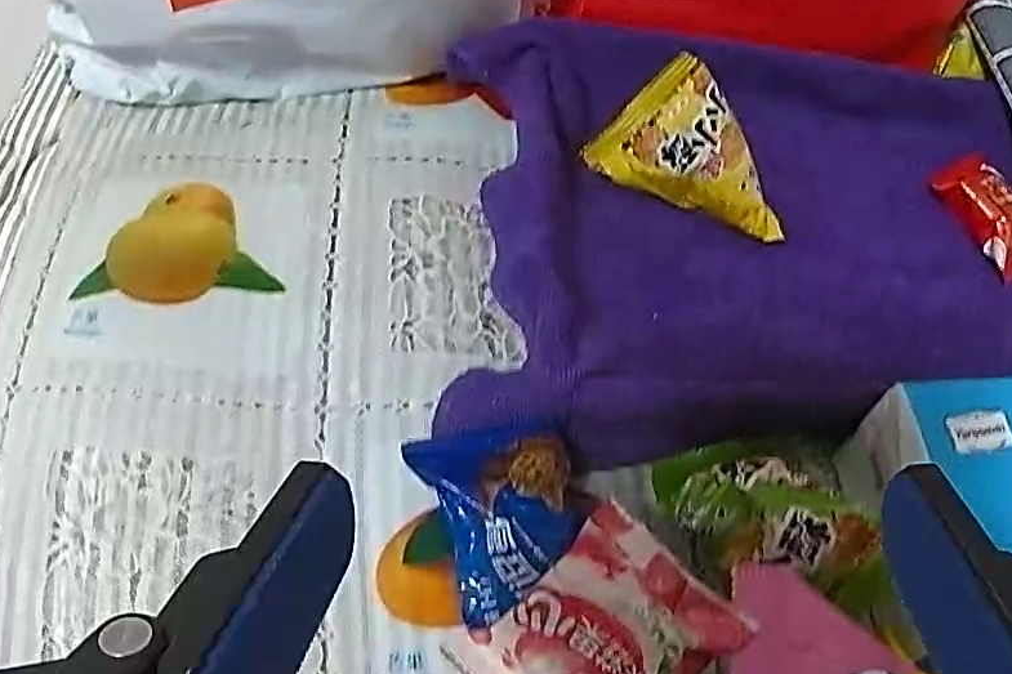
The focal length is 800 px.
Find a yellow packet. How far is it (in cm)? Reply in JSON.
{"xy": [690, 155], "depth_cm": 33.0}
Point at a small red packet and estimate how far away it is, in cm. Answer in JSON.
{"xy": [995, 221], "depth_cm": 37.5}
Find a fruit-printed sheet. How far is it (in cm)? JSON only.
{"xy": [142, 400], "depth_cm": 24.1}
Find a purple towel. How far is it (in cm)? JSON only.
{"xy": [829, 269], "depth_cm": 35.1}
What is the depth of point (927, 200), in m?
0.400
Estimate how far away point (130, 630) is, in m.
0.067
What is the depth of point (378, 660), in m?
0.211
